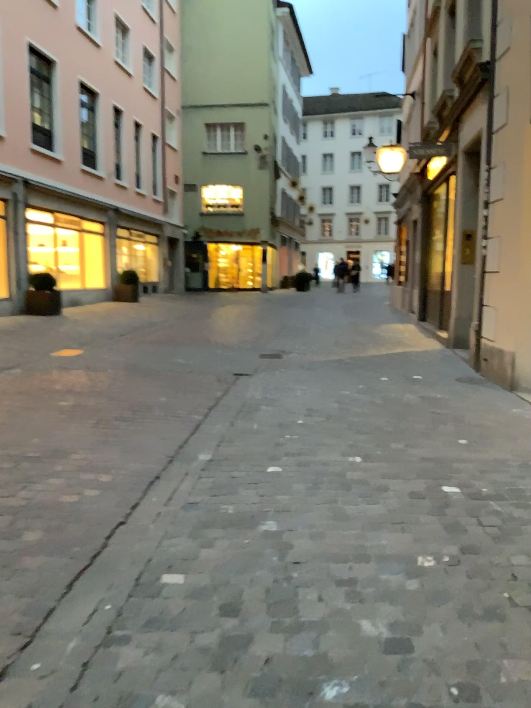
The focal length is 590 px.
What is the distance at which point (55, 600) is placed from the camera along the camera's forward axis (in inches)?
87.6

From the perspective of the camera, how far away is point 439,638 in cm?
196

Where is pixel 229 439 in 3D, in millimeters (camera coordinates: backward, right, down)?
(-4227, -250, 672)

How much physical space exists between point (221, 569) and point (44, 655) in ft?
2.49

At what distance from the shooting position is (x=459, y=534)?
2.73 meters

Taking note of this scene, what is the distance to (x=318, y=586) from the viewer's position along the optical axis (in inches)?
90.7

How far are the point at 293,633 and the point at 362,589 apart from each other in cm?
40

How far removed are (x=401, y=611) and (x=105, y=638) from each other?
104cm

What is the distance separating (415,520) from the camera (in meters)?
2.89

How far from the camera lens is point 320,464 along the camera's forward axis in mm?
3705

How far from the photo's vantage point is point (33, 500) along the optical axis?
309cm

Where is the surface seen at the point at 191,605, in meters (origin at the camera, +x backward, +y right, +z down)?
(-2.19, -0.27, 0.96)

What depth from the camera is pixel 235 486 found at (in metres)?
3.35

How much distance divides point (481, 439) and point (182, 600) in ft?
8.69

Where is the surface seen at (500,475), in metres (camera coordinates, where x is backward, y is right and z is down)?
(-3.42, 1.38, 0.75)

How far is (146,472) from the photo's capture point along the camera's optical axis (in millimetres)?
3551
